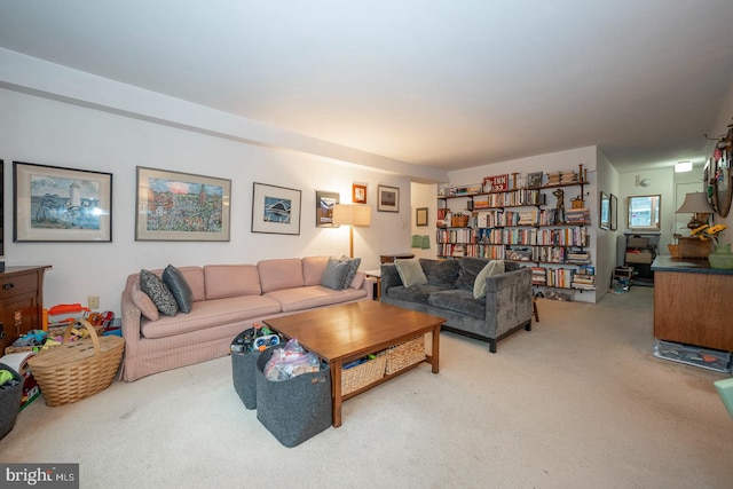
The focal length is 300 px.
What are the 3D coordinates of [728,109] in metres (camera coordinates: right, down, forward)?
(3.44, -1.28, 2.83)

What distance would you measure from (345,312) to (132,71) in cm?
264

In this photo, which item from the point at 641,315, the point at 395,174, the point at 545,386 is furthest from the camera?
the point at 395,174

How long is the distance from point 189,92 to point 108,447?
280cm

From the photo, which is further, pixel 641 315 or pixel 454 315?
pixel 641 315

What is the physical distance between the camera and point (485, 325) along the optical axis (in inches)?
108

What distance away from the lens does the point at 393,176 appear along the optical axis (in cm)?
552

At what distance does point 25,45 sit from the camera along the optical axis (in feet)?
6.97

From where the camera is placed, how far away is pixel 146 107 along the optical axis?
9.12 feet

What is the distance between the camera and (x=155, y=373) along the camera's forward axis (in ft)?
7.46

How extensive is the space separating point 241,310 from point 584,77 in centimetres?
360

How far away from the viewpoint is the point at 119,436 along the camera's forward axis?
1.57 meters

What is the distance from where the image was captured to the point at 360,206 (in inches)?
172

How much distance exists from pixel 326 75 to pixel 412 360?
2.39 meters

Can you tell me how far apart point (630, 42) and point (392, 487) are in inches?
121

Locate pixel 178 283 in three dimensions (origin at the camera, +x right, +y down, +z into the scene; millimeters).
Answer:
(-1609, 332, 2545)

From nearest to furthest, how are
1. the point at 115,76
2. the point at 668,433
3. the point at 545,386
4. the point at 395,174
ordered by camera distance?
the point at 668,433, the point at 545,386, the point at 115,76, the point at 395,174

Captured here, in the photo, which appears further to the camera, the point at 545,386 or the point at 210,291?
the point at 210,291

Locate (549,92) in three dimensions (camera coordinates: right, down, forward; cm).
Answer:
(170, -142, 278)

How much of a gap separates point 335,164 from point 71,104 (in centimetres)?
289

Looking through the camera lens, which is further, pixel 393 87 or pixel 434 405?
pixel 393 87

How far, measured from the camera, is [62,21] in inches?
73.7

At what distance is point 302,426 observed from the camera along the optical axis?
59.9 inches
